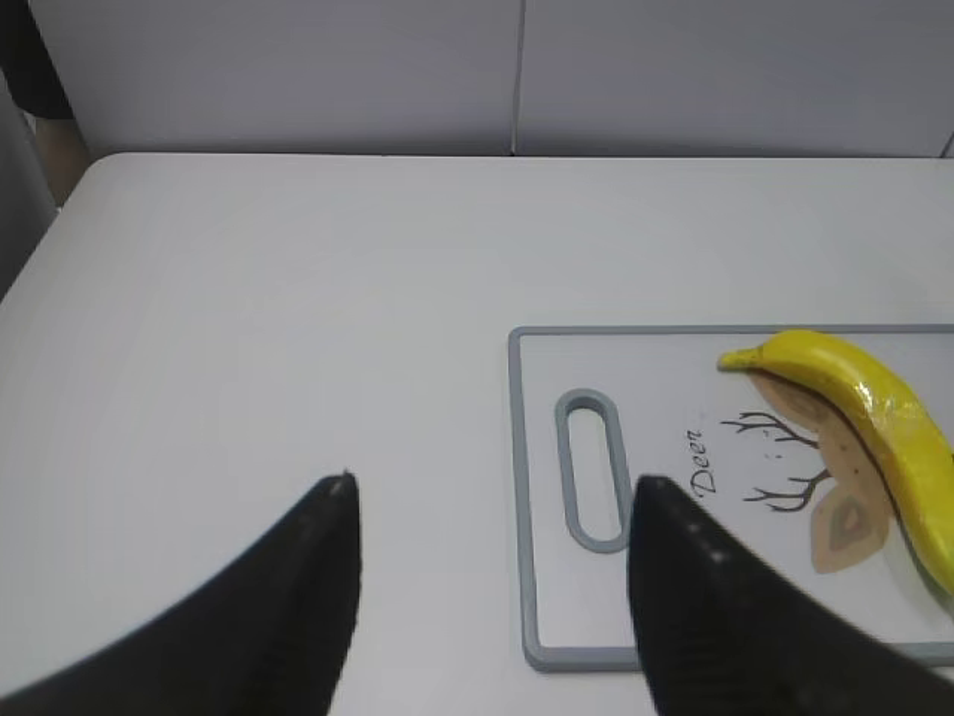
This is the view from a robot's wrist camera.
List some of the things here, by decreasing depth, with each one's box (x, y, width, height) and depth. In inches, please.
- white cutting board: [510, 328, 444, 334]; 18.7 in
- yellow banana: [718, 330, 236, 265]; 16.2 in

